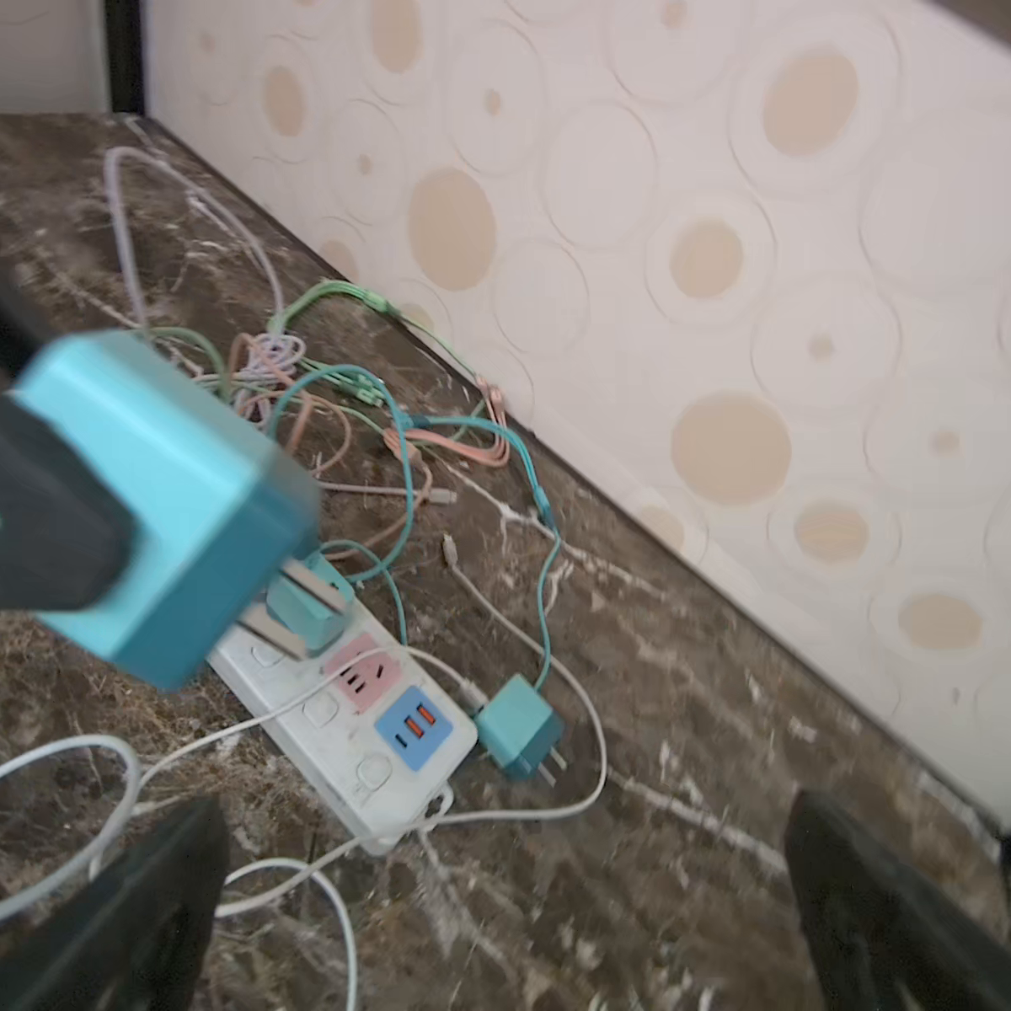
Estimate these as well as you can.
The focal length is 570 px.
Input: If the teal charger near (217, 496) swapped spots with whatever lies at the centre of the frame, would the centre item head right or left?
Output: left
Input: If the teal charger were slid straight toward the plug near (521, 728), would it move left or right across the image?
Output: right
Input: Sweeping a ruler's edge bottom-to-top across the picture, which object does it meet first, the teal charger or the plug?
Output: the plug
Input: If the teal charger and the plug swapped places, would the teal charger look smaller to the camera afterward?
Output: yes
Input: If the photo is trimmed a little at a time from the bottom, which of the plug or the teal charger gets cut off first?
Output: the plug
